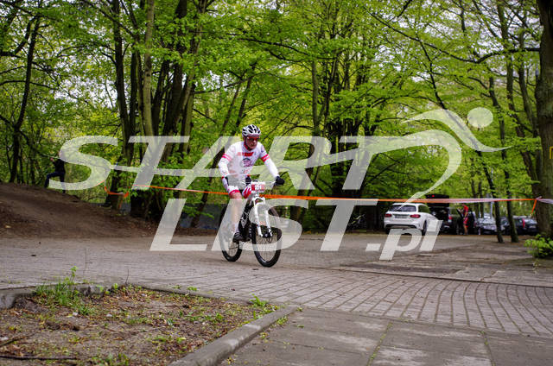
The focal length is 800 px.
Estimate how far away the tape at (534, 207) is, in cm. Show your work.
Edge pixels: (538, 196), (530, 215)
Physical span ≈ 40.3 cm
Span in the image = sqrt((538 - 530)^2 + (215 - 196)^2) = 21 px
Distance = focal length * physical span / span in the image = 800 * 40.3 / 21 = 1535.2 cm
